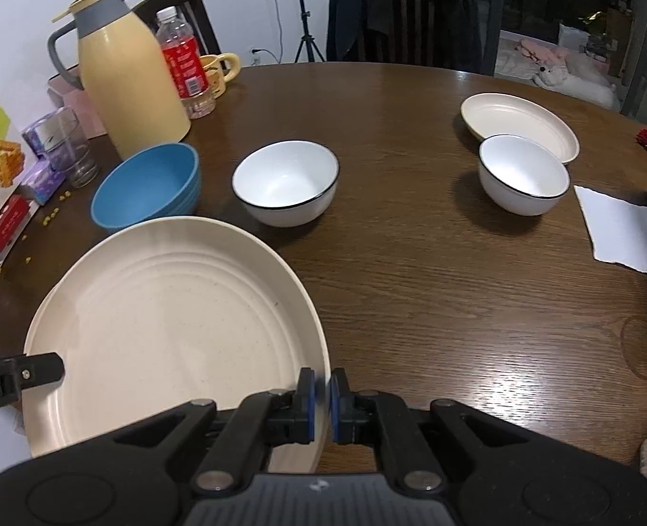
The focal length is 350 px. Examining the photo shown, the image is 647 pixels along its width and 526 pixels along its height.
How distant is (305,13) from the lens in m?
1.42

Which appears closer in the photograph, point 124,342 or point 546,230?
point 124,342

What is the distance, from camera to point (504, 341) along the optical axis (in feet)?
0.95

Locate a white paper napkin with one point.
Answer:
(629, 236)

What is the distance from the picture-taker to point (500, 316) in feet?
1.00

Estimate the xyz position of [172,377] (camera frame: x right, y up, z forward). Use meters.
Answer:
(-0.081, -0.060, 0.169)

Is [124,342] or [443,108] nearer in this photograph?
[124,342]

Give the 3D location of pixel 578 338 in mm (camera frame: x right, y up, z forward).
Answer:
(256, -70, 280)

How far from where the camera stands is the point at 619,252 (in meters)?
0.33

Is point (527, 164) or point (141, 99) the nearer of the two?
point (527, 164)

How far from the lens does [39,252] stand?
44.2 cm

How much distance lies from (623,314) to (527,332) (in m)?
0.14

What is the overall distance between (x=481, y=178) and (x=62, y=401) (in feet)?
1.45

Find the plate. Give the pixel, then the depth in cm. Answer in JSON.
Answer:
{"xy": [168, 331], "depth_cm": 17.8}

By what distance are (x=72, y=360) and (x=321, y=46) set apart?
1.86 meters

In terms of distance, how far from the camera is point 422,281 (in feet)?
1.11

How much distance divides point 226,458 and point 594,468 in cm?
7.5

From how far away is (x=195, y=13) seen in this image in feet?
3.12

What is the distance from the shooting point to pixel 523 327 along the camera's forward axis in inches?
11.66
